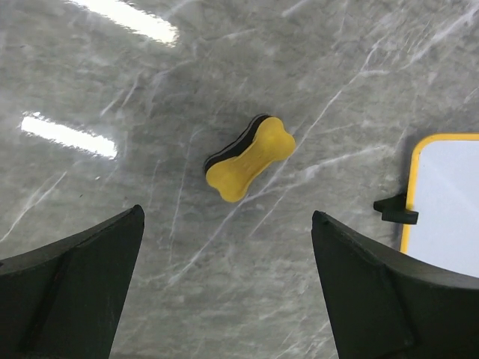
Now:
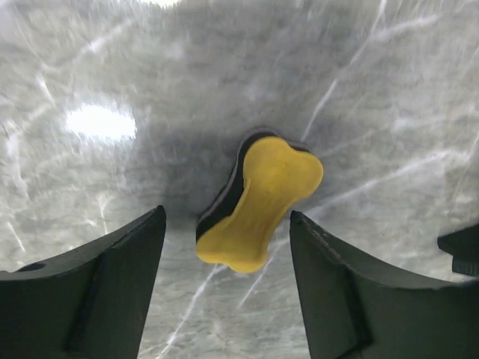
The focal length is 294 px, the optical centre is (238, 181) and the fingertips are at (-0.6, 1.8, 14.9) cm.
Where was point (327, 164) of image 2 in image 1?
[326, 137]
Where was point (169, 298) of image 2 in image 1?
[207, 218]
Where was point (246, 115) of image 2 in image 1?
[294, 97]
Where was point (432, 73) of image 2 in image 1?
[383, 99]
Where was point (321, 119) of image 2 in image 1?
[329, 110]
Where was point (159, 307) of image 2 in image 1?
[198, 225]
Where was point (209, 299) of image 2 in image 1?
[233, 224]
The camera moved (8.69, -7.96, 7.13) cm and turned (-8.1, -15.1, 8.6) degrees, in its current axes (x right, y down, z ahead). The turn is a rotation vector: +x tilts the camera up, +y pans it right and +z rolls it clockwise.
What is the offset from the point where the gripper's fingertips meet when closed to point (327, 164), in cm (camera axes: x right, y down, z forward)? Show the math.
Same point in image 1: (326, 137)
Lens distortion: small
Without the rotation = (326, 137) rotated by (8.1, 15.1, -8.6) degrees = (413, 63)
Disparity in y = 63 − 164 = -101 px
Pixels from centre = 63 − 181 = -118 px
Depth = (focal length × move down − pixels from centre × move ahead) ÷ disparity = (294 × (-7.96) − (-118) × 7.13) ÷ (-101) = (-2340.24 − (-841.34)) ÷ (-101) = -1498.9 ÷ (-101) = 14.8 cm
Right of the camera = (x − centre x) × depth ÷ focal length = (327 − 238) × 14.8 ÷ 294 = 4.5 cm
Down from the camera = (y − centre y) × depth ÷ focal length = (164 − 181) × 14.8 ÷ 294 = -0.9 cm
From the fingertips = (right, down, depth) − fingertips = (4.5, -0.9, 14.8) − (-0.6, 1.8, 14.9) = (5.1, -2.7, -0.1) cm
Between the fingers? no
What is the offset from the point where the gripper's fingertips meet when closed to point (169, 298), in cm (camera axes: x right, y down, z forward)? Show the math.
Same point in image 1: (207, 218)
Lens distortion: small
Without the rotation = (207, 218) rotated by (8.1, 15.1, -8.6) degrees = (288, 175)
Disparity in y = 175 − 298 = -123 px
Pixels from centre = 175 − 181 = -6 px
Depth = (focal length × move down − pixels from centre × move ahead) ÷ disparity = (294 × (-7.96) − (-6) × 7.13) ÷ (-123) = (-2340.24 − (-42.78)) ÷ (-123) = -2297.46 ÷ (-123) = 18.7 cm
Right of the camera = (x − centre x) × depth ÷ focal length = (169 − 238) × 18.7 ÷ 294 = -4.4 cm
Down from the camera = (y − centre y) × depth ÷ focal length = (298 − 181) × 18.7 ÷ 294 = 7.4 cm
From the fingertips = (right, down, depth) − fingertips = (-4.4, 7.4, 18.7) − (-0.6, 1.8, 14.9) = (-3.8, 5.6, 3.8) cm
Between the fingers? no
